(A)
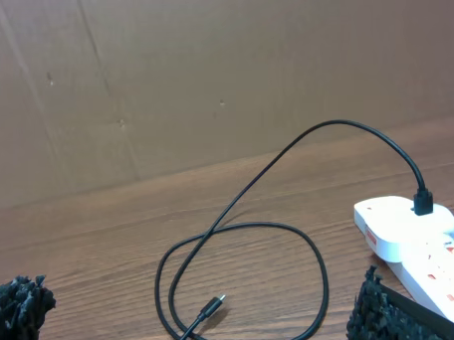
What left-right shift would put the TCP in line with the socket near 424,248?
19.1 cm to the right.
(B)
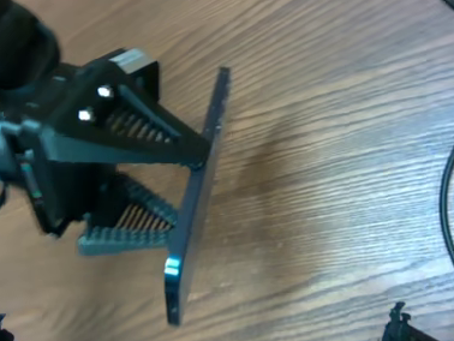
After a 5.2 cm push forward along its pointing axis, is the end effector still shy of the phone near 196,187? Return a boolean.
True
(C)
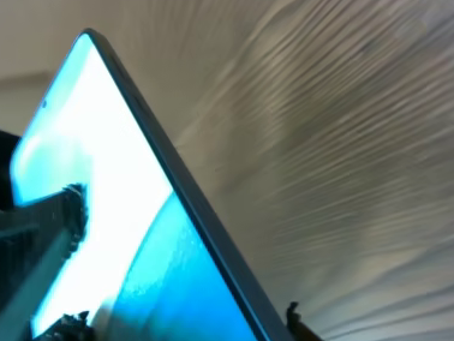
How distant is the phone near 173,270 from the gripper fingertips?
2.4 cm.
